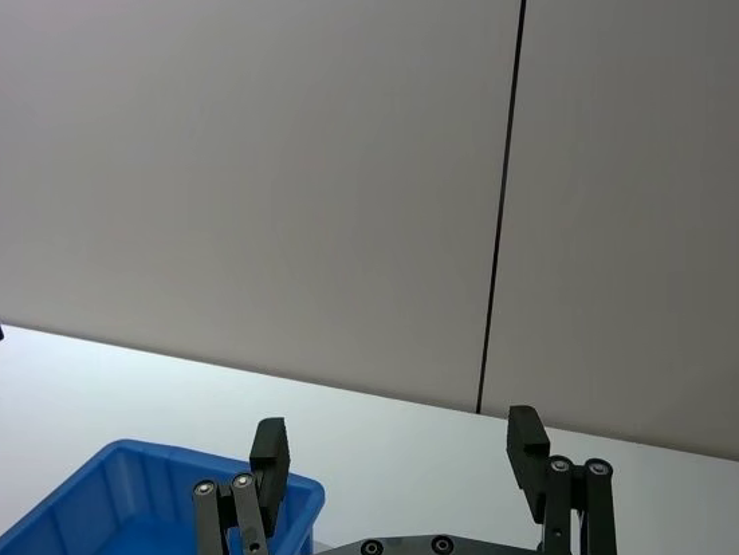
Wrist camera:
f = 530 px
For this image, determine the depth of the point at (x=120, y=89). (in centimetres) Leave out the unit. 56.3
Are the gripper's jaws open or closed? Open
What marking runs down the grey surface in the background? A thin dark line
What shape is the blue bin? Rectangular with rounded corners
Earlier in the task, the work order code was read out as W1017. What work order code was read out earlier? The work order code was W1017.
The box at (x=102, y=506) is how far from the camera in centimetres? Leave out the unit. 38.6
